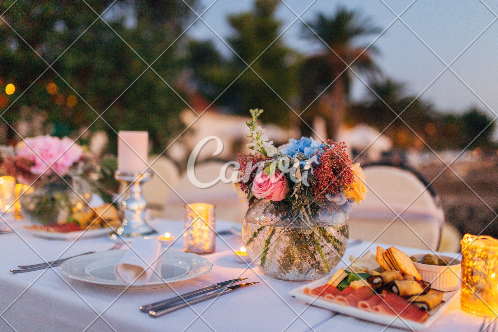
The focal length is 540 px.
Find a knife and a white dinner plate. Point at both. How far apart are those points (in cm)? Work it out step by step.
Knife: at (198, 299), depth ≈ 83.5 cm
White dinner plate: at (110, 259), depth ≈ 99.2 cm
Gap in the image plane ≈ 17.9 cm
Depth gap = 99.2 - 83.5 = 15.7 cm
Straight-line distance = √(gap in the image plane² + depth gap²) = √(17.9² + 15.7²) = 23.8 cm
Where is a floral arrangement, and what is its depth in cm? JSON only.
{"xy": [298, 171], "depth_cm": 91.0}
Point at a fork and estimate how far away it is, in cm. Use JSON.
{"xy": [57, 262], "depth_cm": 101.4}
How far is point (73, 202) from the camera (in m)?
1.311
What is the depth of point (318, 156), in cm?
93.0
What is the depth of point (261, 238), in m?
0.938
